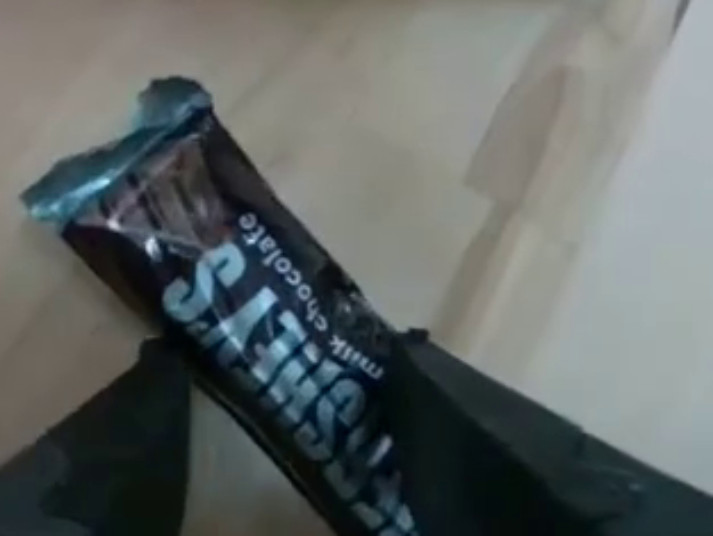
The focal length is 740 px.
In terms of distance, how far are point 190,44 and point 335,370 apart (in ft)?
0.201

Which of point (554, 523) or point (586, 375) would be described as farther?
point (586, 375)

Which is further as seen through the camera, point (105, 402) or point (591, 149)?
point (591, 149)

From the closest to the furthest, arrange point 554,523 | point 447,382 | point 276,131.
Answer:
point 554,523 < point 447,382 < point 276,131

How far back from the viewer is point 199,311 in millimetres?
97

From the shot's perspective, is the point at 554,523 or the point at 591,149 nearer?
the point at 554,523

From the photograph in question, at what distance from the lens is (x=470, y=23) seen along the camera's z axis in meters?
0.136

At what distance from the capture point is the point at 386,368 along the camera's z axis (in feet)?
0.355

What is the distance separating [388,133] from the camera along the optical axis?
0.128m

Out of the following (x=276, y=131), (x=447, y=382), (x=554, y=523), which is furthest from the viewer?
(x=276, y=131)

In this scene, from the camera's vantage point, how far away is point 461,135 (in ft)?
0.429

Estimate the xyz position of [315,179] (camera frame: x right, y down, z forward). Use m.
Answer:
(-0.007, -0.015, 0.123)

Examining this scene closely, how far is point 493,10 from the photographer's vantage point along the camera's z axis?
5.43 inches

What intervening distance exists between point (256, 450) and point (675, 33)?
0.107m

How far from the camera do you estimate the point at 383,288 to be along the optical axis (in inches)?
4.78

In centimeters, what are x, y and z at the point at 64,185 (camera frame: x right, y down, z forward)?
(-4.0, -1.1, 9.6)

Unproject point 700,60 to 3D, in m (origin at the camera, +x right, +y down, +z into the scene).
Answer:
(0.062, -0.038, 0.146)

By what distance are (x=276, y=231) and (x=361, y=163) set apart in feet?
0.091

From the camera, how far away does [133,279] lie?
0.096 metres

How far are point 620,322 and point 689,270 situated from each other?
1.6 centimetres

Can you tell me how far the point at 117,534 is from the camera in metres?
0.061

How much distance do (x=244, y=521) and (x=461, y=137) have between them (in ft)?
0.236

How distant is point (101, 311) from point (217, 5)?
57 millimetres
